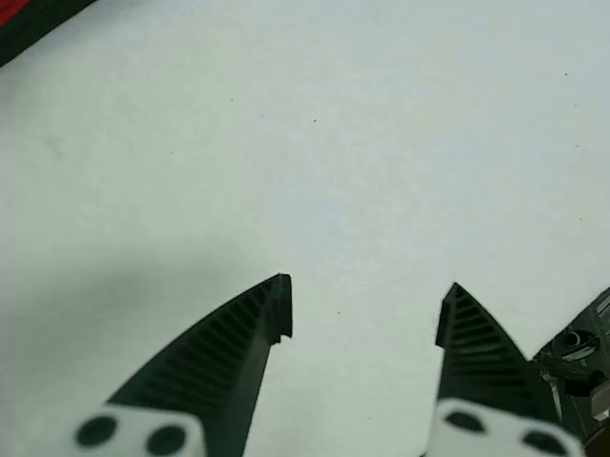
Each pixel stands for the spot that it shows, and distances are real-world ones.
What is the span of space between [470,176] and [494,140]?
0.082 ft

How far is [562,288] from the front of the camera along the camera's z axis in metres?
0.242

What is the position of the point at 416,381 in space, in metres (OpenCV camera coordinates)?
(0.049, 0.073, 0.206)

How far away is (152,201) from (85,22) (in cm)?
6.7

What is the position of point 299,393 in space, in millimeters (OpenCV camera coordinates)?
(-6, 71, 185)

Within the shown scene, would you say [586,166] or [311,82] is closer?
[311,82]

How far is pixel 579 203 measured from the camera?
0.248m

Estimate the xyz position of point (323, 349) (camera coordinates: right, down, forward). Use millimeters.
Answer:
(4, 53, 189)

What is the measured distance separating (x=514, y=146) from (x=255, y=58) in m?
0.143

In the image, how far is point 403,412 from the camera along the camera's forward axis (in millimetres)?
204

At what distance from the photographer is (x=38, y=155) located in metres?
0.149

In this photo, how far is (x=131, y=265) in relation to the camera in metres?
0.160

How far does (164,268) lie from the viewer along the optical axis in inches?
6.46

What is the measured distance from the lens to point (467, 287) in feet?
0.716

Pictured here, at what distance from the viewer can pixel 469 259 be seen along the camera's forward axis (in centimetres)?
21.9

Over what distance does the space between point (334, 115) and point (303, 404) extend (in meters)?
0.127

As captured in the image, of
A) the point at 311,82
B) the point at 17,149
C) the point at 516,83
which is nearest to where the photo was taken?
the point at 17,149

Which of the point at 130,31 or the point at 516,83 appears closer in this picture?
the point at 130,31

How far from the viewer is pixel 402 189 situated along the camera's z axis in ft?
0.669

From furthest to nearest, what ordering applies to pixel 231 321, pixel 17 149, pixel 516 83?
1. pixel 516 83
2. pixel 17 149
3. pixel 231 321

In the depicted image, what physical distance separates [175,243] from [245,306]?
2.54 inches

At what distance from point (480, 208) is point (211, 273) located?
0.457ft

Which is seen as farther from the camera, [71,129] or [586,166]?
[586,166]
